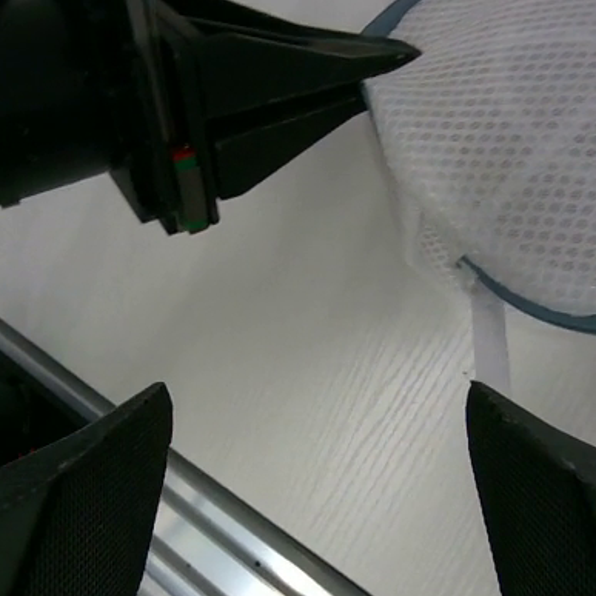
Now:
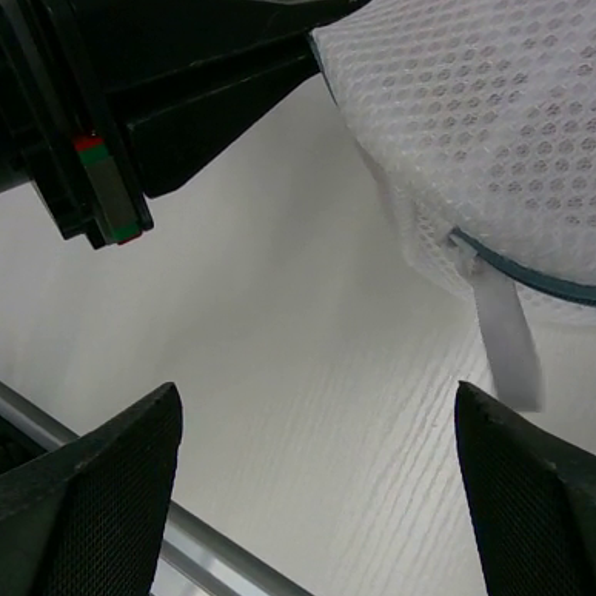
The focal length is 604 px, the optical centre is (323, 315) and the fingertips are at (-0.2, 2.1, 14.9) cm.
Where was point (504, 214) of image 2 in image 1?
[503, 252]
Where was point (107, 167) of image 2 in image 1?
[193, 174]
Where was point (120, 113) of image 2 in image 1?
[212, 134]
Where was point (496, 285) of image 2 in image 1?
[488, 301]
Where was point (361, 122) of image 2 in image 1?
[400, 165]
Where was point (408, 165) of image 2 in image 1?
[434, 205]
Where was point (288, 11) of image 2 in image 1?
[349, 64]
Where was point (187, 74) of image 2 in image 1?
[265, 108]
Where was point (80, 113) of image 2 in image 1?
[180, 131]
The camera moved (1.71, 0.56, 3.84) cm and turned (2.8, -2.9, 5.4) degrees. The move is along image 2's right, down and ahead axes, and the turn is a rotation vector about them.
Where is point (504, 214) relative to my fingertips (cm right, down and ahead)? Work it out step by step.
In image 1: (503, 252)
Lens distortion: small
Corrected for the turn = (503, 252) rotated by (-2.8, 2.9, -5.4) degrees = (530, 263)
Parallax in y = 263 - 214 = 49 px
Pixels from centre = 263 - 315 = -52 px
Depth = (focal length · move down - pixels from centre · move ahead) / parallax = (604 · 0.56 - (-52) · 3.84) / 49 = (338.24 - (-199.68)) / 49 = 537.92 / 49 = 11.0 cm
Right of the camera = (x - centre x) · depth / focal length = (504 - 323) · 11.0 / 604 = 3.3 cm
Down from the camera = (y - centre y) · depth / focal length = (214 - 315) · 11.0 / 604 = -1.8 cm
From the fingertips = (right, down, depth) - fingertips = (3.3, -1.8, 11.0) - (-0.2, 2.1, 14.9) = (3.5, -3.9, -3.9) cm
Is that point where the fingertips would close? no
